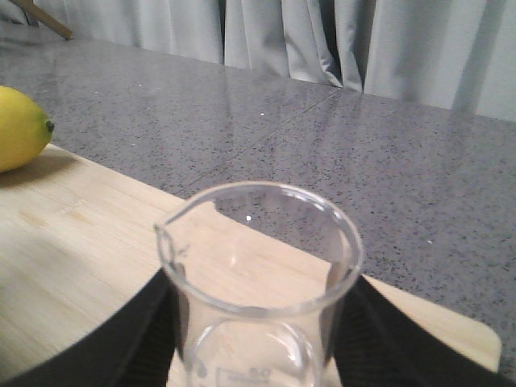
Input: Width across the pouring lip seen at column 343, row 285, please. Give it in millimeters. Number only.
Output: 51
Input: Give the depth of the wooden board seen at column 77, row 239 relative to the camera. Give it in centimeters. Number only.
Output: 22.6
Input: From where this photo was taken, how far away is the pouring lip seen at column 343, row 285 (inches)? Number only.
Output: 4.0
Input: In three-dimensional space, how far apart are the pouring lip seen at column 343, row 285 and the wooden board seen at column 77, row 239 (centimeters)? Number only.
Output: 17.7
